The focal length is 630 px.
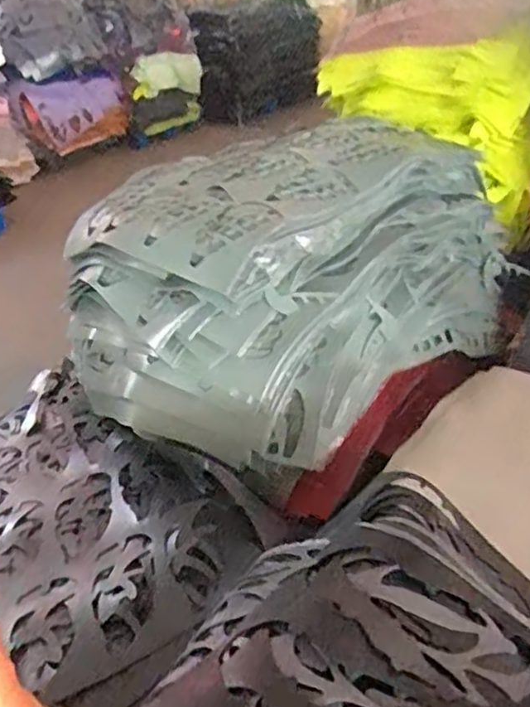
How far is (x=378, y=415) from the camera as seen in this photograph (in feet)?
4.649

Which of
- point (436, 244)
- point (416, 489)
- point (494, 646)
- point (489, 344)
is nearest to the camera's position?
point (494, 646)

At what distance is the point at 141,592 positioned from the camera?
1.034m

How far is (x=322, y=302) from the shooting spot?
1114 millimetres

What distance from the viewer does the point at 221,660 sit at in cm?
64.3

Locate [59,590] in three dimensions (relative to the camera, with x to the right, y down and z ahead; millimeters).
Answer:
(-345, 397, 1053)

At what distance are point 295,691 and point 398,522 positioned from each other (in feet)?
0.785

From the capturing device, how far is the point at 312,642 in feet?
2.092

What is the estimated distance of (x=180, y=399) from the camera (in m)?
1.202

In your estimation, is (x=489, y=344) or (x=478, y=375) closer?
(x=478, y=375)

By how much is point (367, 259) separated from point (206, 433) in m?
0.449

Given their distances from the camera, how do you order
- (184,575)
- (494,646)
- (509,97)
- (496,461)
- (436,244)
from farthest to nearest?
(509,97)
(436,244)
(496,461)
(184,575)
(494,646)

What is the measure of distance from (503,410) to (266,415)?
1.633ft

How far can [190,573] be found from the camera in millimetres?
1060

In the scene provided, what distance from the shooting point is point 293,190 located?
1.191 meters

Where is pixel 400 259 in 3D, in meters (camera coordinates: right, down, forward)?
(0.271, -0.190, 1.279)

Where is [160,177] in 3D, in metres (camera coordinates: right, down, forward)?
(-0.241, -0.404, 1.451)

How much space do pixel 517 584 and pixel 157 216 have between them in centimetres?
88.2

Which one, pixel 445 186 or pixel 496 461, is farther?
pixel 445 186

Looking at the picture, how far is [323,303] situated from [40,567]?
68.0cm

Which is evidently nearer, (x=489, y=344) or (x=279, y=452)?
(x=279, y=452)

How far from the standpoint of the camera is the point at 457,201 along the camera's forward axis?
139.0 cm

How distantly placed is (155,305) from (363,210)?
0.433 m
